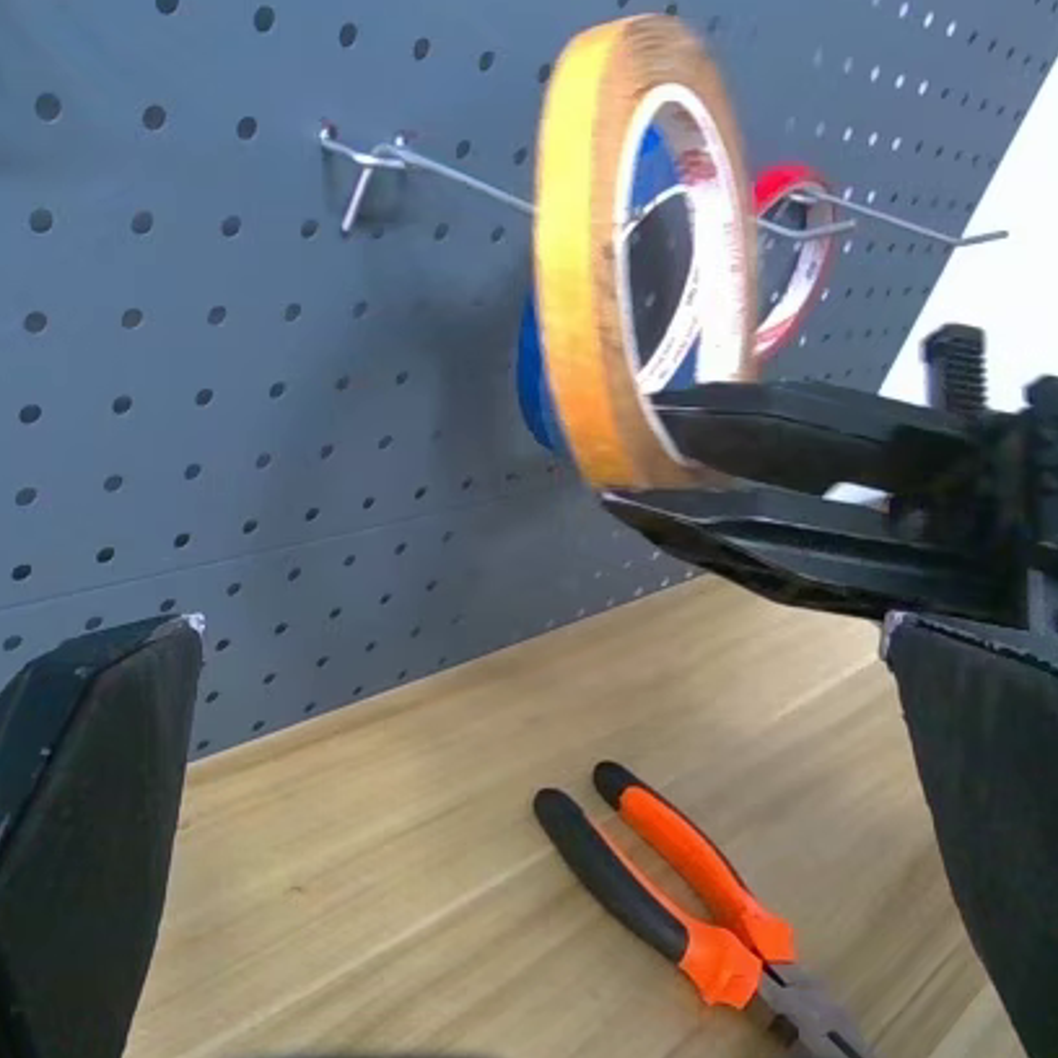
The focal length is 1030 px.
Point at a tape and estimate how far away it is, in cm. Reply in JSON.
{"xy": [631, 76], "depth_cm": 19.6}
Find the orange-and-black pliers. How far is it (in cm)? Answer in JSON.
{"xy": [740, 955], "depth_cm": 34.3}
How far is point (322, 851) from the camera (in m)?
0.346
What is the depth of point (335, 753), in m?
0.384
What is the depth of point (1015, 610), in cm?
17.5
